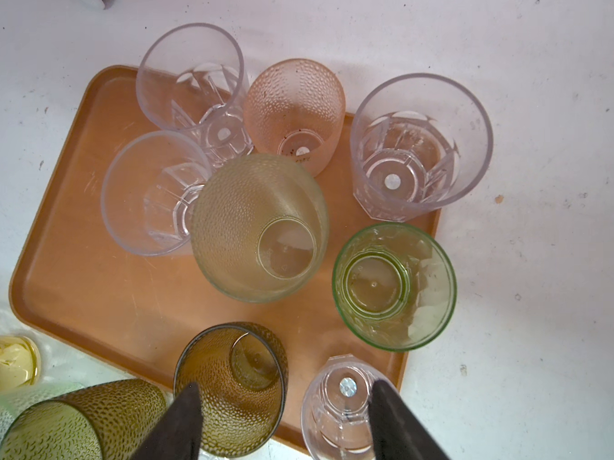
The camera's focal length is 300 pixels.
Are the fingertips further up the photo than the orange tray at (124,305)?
No.

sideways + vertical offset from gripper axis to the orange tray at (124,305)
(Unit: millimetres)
Left 147 mm and down 112 mm.

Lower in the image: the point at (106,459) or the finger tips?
The point at (106,459).

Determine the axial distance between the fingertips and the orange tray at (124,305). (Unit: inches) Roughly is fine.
About 7 in.

